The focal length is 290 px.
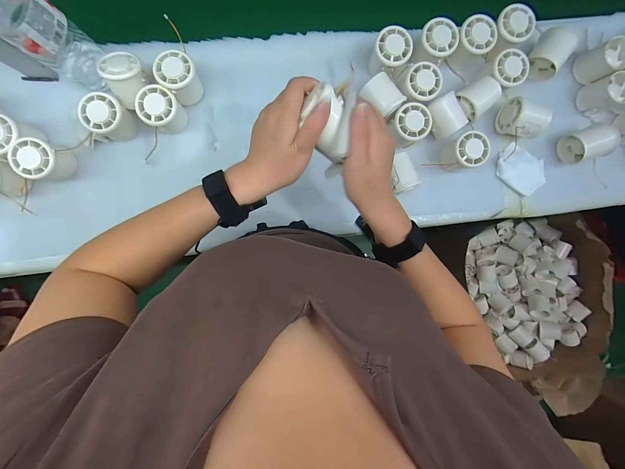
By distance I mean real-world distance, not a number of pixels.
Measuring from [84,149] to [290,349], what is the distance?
481 millimetres

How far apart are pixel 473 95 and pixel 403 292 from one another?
1.273ft

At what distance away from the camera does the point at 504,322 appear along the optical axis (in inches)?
38.24

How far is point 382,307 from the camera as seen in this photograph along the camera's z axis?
8.26 inches

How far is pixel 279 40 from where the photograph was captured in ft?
1.528

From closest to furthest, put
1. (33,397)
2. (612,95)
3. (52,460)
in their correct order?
(52,460) < (33,397) < (612,95)

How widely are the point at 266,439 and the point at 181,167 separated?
1.429 ft

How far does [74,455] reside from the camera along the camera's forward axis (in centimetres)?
11.1

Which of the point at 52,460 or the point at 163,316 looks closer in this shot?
the point at 52,460

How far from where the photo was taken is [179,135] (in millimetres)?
461

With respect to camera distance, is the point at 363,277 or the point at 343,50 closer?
the point at 363,277

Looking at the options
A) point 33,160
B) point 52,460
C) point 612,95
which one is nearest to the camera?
point 52,460

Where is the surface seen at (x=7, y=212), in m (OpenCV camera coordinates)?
(-0.464, -0.034, 0.434)

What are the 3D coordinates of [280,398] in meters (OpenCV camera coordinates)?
(-0.017, 0.086, 0.149)

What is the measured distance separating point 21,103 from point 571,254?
4.683 feet

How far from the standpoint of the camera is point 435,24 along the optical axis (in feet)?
1.394

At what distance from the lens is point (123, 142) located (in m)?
0.458

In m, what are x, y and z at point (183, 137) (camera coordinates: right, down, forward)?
(-0.209, -0.157, 0.463)

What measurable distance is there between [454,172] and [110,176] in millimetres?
569

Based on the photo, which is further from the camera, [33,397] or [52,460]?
[33,397]

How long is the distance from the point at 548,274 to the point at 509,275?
4.30 inches

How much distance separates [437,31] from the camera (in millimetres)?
427

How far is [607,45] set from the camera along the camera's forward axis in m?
0.456
